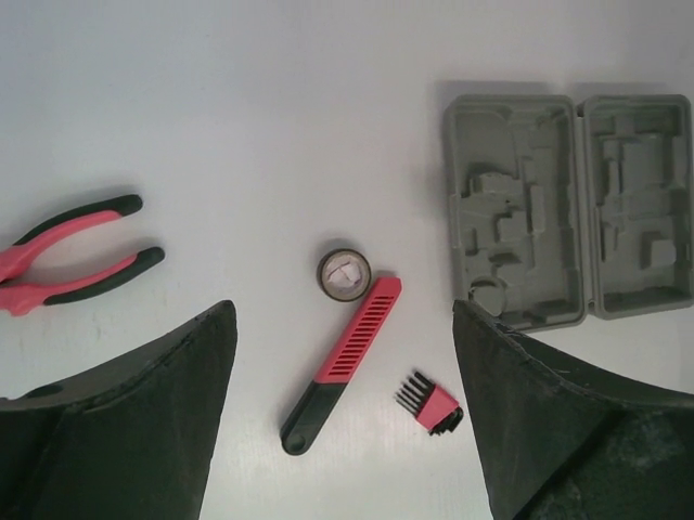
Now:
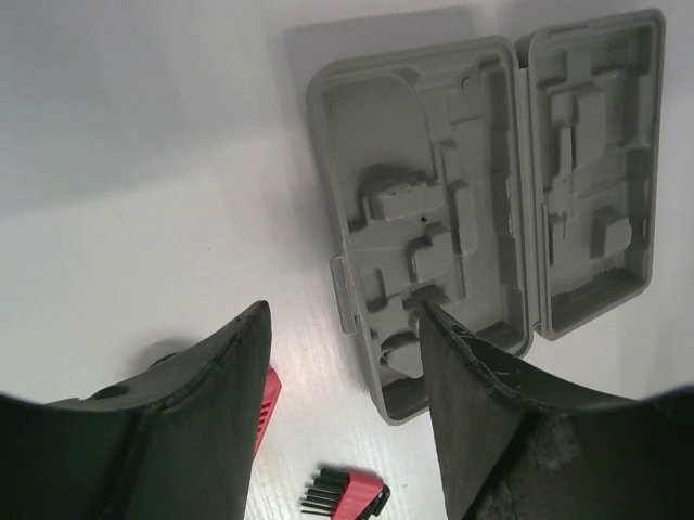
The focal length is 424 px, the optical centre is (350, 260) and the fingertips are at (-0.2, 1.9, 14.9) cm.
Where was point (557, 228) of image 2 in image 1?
[608, 232]
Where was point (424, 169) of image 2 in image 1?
[511, 172]
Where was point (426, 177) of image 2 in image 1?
[512, 175]
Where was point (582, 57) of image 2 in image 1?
[627, 121]
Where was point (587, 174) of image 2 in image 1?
[635, 203]
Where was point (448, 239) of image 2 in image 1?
[523, 219]
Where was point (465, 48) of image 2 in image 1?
[542, 99]
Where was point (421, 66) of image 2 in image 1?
[513, 105]
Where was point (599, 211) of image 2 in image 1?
[646, 233]
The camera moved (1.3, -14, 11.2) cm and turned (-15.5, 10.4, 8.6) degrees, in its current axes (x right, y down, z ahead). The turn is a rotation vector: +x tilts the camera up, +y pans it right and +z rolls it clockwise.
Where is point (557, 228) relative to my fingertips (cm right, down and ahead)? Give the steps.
In image 1: (608, 232)
Lens distortion: small
Without the rotation = (608, 232) rotated by (15.5, -10.4, -8.6) degrees = (510, 87)
Shift in y = 87 - 228 = -141 px
Pixels from centre = 87 - 260 = -173 px
Depth = (focal length * move down - pixels from centre * move ahead) / shift = (424 * (-14) - (-173) * 11.2) / (-141) = (-5936 - (-1937.6)) / (-141) = -3998.4 / (-141) = 28.4 cm
Right of the camera = (x - centre x) * depth / focal length = (557 - 350) * 28.4 / 424 = 13.9 cm
Down from the camera = (y - centre y) * depth / focal length = (228 - 260) * 28.4 / 424 = -2.1 cm
From the fingertips = (right, down, depth) - fingertips = (13.9, -2.1, 28.4) - (-0.2, 1.9, 14.9) = (14.1, -4.0, 13.5) cm
If I closed now, would that point be between the fingertips? no
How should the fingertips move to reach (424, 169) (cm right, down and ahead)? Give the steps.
In image 1: (511, 172)
Lens distortion: small
Without the rotation = (511, 172) rotated by (15.5, -10.4, -8.6) degrees = (415, 30)
Shift in y = 30 - 169 = -139 px
Pixels from centre = 30 - 260 = -230 px
Depth = (focal length * move down - pixels from centre * move ahead) / shift = (424 * (-14) - (-230) * 11.2) / (-139) = (-5936 - (-2576)) / (-139) = -3360 / (-139) = 24.2 cm
Right of the camera = (x - centre x) * depth / focal length = (424 - 350) * 24.2 / 424 = 4.2 cm
Down from the camera = (y - centre y) * depth / focal length = (169 - 260) * 24.2 / 424 = -5.2 cm
From the fingertips = (right, down, depth) - fingertips = (4.2, -5.2, 24.2) - (-0.2, 1.9, 14.9) = (4.4, -7.1, 9.3) cm
If I closed now, would that point be between the fingertips? no
